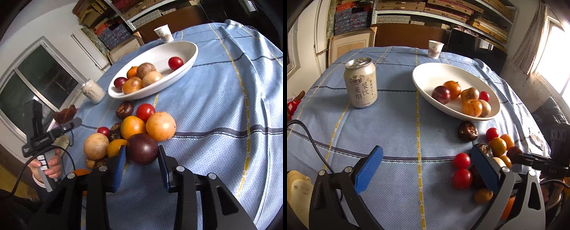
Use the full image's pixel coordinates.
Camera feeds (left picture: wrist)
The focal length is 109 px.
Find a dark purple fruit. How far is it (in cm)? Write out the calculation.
Location: (142, 149)
Edges: (139, 164), (145, 133)
Size in the image = sqrt((145 - 139)**2 + (164 - 133)**2) = 32 px
Physical size ~ 3.4 cm
Depth = focal length * physical size / size in the image = 109 * 3.4 / 32 = 11.6 cm
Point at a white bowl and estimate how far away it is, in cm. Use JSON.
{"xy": [192, 58], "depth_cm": 15.3}
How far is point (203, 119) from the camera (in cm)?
12.6
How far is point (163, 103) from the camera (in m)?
0.19
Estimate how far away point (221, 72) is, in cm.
14.5
